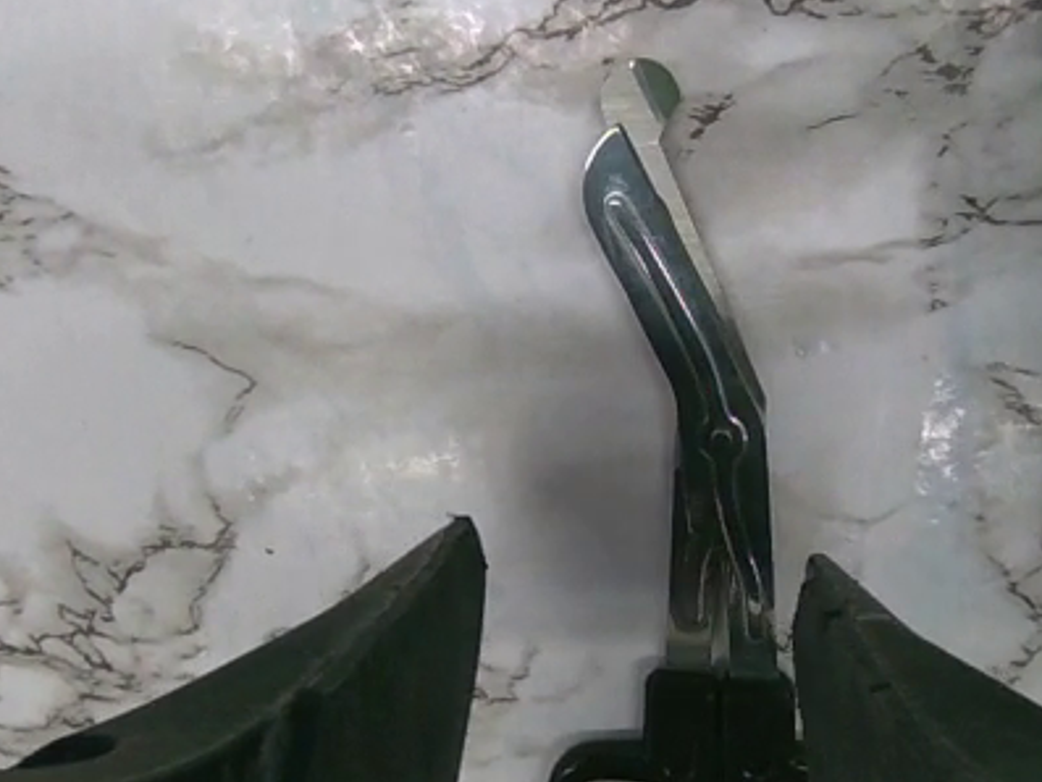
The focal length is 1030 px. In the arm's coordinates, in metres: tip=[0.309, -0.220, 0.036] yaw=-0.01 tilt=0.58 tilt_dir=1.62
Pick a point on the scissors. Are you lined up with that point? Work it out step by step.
Scissors: pixel (720, 749)
Where the gripper would land: (632, 523)
Offset right in the picture ≈ 0.015 m
Offset up in the picture ≈ -0.042 m
Picture right, in the arm's axes = (cos(yaw), sin(yaw)) = (cos(-0.01), sin(-0.01)) = (1.000, -0.010)
Picture up, in the arm's axes = (-sin(yaw), cos(yaw)) = (0.010, 1.000)
Move = offset right · picture right + offset up · picture up = 0.015 · (1.000, -0.010) + (-0.042) · (0.010, 1.000) = (0.015, -0.042) m
New position = tip + move = (0.309, -0.220) + (0.015, -0.042) = (0.324, -0.262) m
Length of the move = √(0.015² + (-0.042)²) = 0.045 m
Lined up (within 0.02 m)? 0.045 ≥ 0.02, so no
